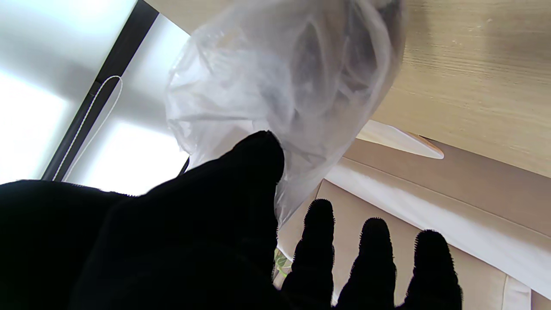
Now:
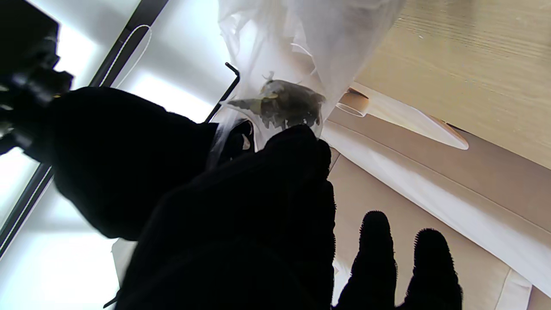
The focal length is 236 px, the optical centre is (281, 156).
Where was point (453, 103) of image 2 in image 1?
[418, 119]
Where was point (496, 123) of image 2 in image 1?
[461, 133]
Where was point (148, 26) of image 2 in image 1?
[118, 77]
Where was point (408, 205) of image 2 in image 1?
[397, 221]
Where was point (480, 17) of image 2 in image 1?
[420, 42]
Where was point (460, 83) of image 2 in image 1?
[419, 100]
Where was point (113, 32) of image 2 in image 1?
[83, 87]
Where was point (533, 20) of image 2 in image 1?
[469, 40]
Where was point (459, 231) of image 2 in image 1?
[451, 243]
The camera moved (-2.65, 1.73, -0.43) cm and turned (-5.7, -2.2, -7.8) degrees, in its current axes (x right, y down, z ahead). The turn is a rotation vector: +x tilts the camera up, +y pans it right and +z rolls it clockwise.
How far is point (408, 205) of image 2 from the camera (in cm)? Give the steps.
Match in image 1: (397, 221)
Lens distortion: small
With the camera's turn undone = (397, 221) rotated by (5.7, 2.2, 7.8) degrees = (397, 213)
Disparity in x = 397 − 408 = -11 px
Pixels from centre = 397 − 281 = 116 px
Depth = (focal length × move right − pixels from centre × move ahead) / disparity = (236 × (-2.65) − 116 × (-0.43)) / (-11) = (-625.4 − (-49.88)) / (-11) = -575.52 / (-11) = 52.3 cm
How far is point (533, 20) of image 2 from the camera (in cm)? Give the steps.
Match in image 1: (469, 40)
Lens distortion: too large to triangulate
Depth ≈ 18.5 cm
